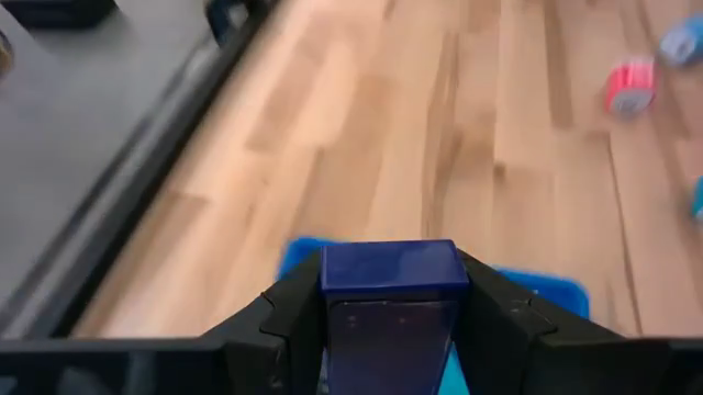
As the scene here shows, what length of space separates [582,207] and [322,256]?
239 mm

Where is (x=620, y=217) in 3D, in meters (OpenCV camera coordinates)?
(0.185, 0.012, 0.245)

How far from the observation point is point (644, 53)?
0.33 meters

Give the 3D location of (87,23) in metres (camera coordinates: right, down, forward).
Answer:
(-1.598, -1.060, 2.101)

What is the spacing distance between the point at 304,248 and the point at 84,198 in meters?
1.62

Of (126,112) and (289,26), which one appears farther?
(126,112)

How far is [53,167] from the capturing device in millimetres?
1536

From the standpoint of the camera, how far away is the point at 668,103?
29.2cm

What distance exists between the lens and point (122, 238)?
280 mm

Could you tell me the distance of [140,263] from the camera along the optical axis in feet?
0.90

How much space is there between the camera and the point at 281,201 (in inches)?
11.37

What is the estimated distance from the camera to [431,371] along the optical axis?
0.309ft

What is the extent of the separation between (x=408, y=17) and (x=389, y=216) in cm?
26.2

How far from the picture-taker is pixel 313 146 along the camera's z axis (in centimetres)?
31.7

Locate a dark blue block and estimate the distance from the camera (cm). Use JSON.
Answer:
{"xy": [390, 288], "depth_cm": 7.8}

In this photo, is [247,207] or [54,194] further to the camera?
[54,194]

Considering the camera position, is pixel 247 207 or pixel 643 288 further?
pixel 247 207

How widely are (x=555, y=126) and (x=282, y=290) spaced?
0.30 metres
